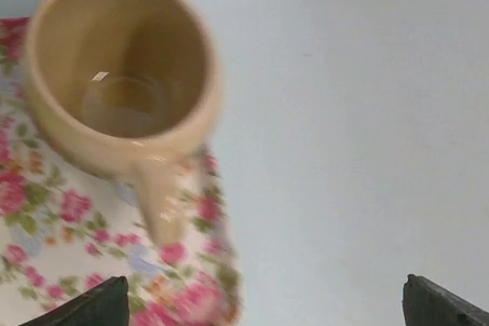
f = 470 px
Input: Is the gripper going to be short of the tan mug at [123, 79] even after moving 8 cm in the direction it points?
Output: Yes.
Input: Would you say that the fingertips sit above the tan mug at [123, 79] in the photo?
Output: No.
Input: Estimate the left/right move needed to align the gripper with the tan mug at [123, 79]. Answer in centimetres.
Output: It's 9.2 cm to the left.
